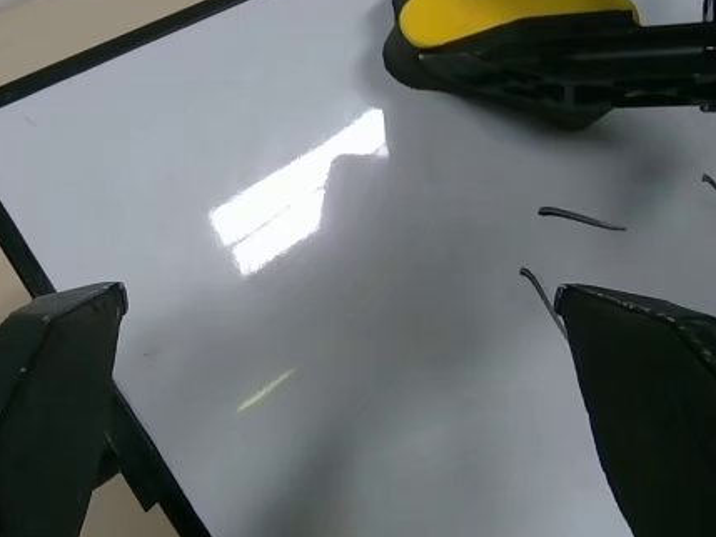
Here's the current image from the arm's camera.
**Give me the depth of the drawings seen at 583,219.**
Roughly 19.4 centimeters

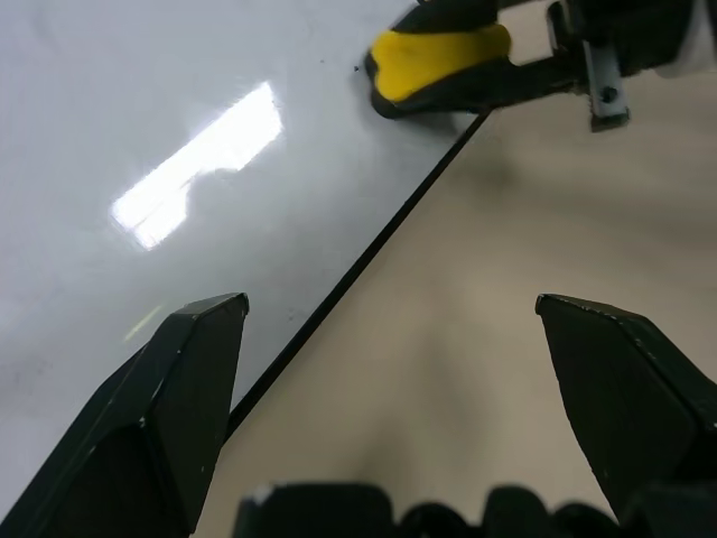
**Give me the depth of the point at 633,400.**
Roughly 7.0 centimeters

